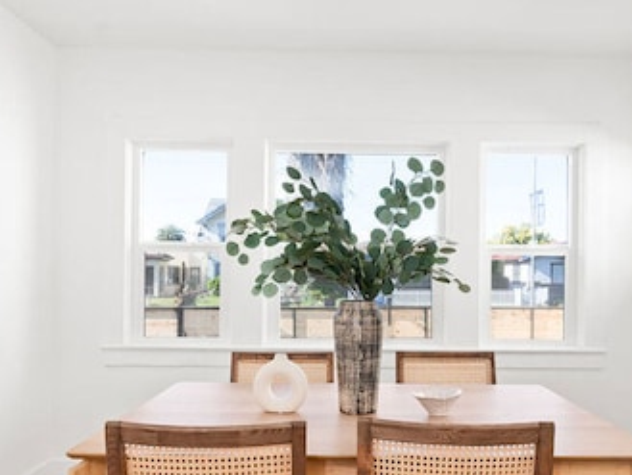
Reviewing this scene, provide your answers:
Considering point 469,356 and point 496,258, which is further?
point 496,258

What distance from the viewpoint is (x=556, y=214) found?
12.7 ft

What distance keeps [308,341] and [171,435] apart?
2.41m

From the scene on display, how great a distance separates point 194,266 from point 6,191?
3.57 ft

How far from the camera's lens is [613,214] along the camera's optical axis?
3.70 m

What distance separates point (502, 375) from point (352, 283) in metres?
2.01

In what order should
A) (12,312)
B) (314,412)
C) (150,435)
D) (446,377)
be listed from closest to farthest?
(150,435), (314,412), (446,377), (12,312)

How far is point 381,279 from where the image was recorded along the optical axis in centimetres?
204

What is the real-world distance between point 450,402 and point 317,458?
0.53 m

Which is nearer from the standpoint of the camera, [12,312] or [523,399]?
[523,399]

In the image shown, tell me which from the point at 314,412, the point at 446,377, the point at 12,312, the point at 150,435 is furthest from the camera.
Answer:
the point at 12,312

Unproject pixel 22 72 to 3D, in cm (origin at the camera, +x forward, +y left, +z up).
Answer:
(351, 153, 86)

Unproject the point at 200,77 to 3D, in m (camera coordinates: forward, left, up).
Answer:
(3.83, 0.66, 0.92)

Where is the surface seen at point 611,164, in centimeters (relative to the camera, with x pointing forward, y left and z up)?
(372, -175, 43)

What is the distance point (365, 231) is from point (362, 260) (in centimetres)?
195

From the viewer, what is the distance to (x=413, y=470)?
1507mm

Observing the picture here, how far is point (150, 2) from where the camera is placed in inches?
127

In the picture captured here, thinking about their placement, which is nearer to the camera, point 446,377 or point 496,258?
point 446,377

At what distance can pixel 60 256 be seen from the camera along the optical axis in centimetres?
380

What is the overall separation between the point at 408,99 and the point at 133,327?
2.12m

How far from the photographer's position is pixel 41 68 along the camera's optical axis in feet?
12.1

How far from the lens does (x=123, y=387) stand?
12.3 ft

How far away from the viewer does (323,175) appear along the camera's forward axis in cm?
394
